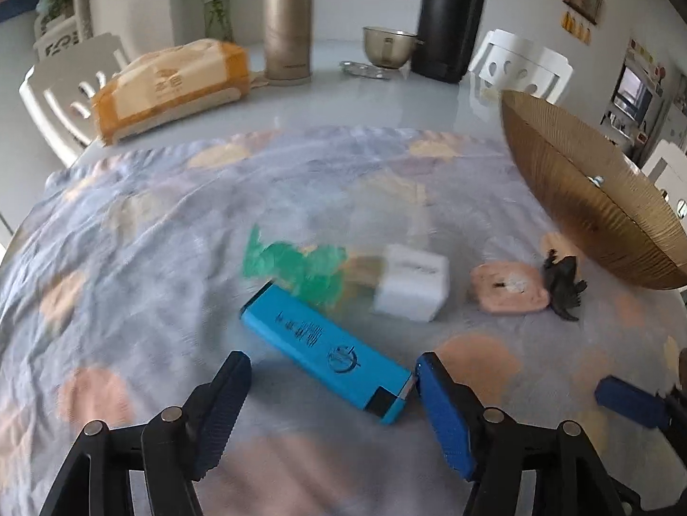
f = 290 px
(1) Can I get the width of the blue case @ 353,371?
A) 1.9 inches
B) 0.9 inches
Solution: B
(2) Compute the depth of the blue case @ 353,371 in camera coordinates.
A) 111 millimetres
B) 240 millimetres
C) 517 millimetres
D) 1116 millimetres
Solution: A
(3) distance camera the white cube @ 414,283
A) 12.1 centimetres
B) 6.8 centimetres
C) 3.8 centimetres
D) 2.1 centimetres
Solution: A
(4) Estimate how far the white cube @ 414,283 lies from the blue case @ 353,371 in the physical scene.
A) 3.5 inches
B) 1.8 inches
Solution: B
